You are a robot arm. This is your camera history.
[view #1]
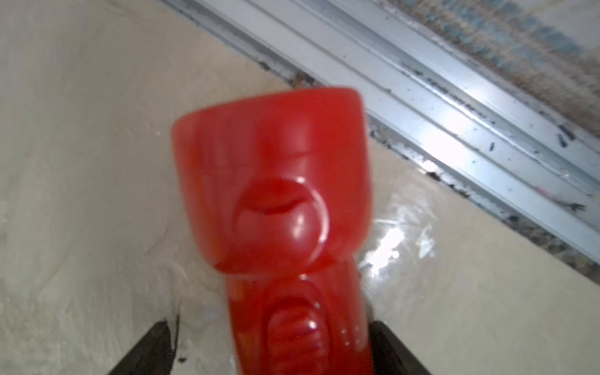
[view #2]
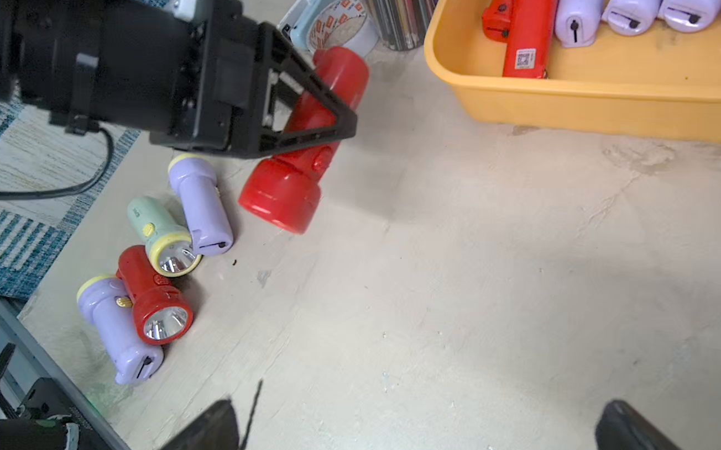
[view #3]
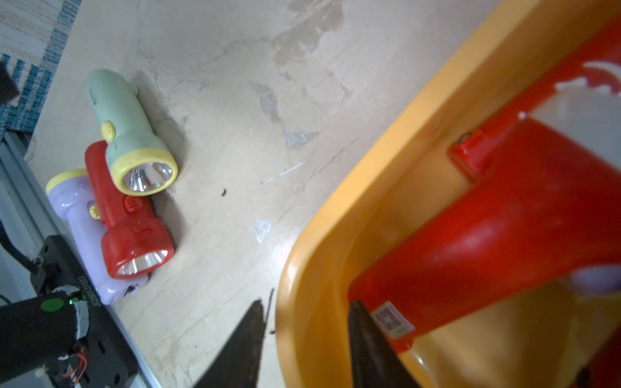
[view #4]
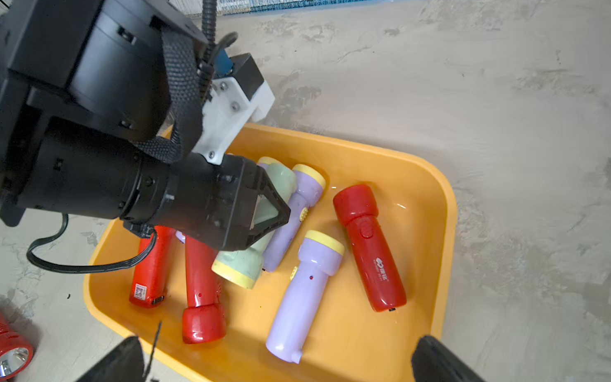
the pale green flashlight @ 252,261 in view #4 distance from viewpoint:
277 millimeters
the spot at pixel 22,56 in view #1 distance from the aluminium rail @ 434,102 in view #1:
169 millimeters
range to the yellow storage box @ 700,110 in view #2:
196 millimeters
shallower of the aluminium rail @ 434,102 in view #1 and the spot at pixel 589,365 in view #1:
the spot at pixel 589,365 in view #1
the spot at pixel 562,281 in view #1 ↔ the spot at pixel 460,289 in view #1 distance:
35 millimeters
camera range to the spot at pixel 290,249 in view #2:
385 millimeters
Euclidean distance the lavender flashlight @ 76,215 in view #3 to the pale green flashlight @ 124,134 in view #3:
93 millimeters
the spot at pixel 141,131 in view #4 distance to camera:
143 millimeters
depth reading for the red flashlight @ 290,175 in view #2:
243 millimeters
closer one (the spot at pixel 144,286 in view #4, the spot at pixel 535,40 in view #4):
the spot at pixel 144,286 in view #4
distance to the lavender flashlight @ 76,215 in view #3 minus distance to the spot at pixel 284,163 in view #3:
33 millimeters
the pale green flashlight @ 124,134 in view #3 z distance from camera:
176 millimeters
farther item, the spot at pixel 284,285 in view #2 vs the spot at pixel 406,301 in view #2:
the spot at pixel 284,285 in view #2
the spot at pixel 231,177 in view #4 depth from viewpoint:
211 millimeters
